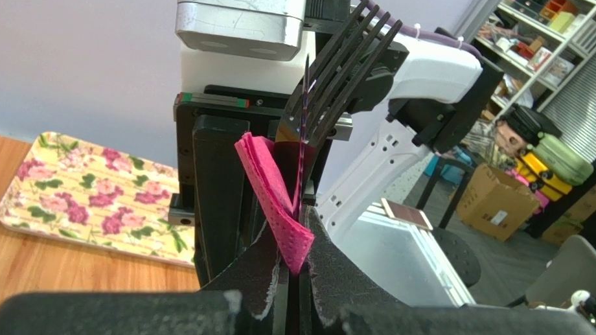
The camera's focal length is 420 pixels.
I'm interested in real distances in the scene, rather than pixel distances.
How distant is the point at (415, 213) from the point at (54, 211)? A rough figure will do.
I'd say 34 in.
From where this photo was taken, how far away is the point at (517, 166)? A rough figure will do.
The depth is 153 in.
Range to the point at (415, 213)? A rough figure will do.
45 in.
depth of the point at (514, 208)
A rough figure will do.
134 in, roughly.
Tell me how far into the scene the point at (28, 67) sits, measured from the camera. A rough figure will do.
I'd estimate 25 in.
